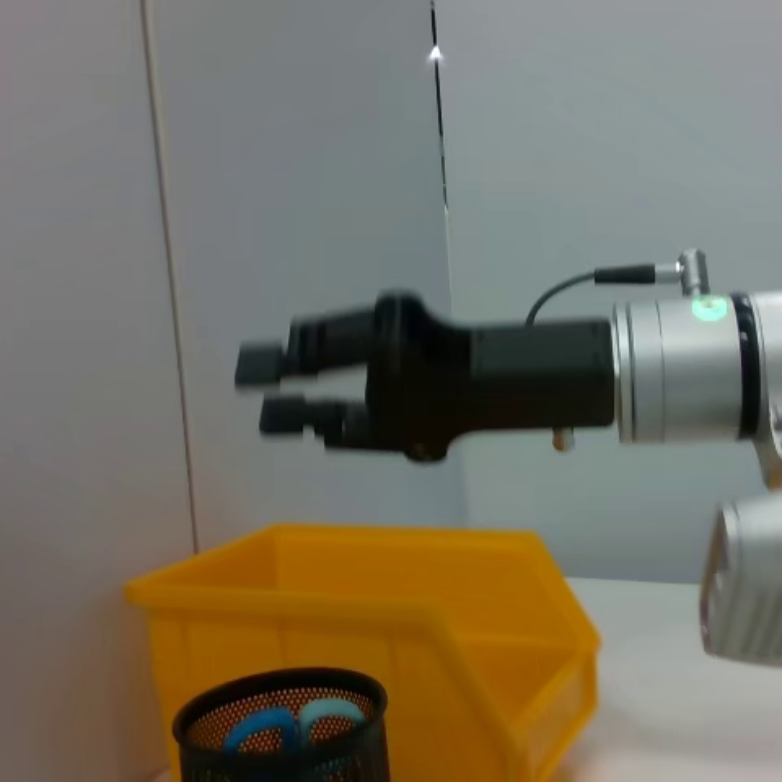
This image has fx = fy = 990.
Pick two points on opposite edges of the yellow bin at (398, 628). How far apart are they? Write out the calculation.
Real span ≈ 24.4 cm
Edge pixels: (149, 653), (598, 653)
Span in the image = 598 - 149 = 449 px
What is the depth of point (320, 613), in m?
0.478
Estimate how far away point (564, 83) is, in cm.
89.7
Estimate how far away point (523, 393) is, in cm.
42.2
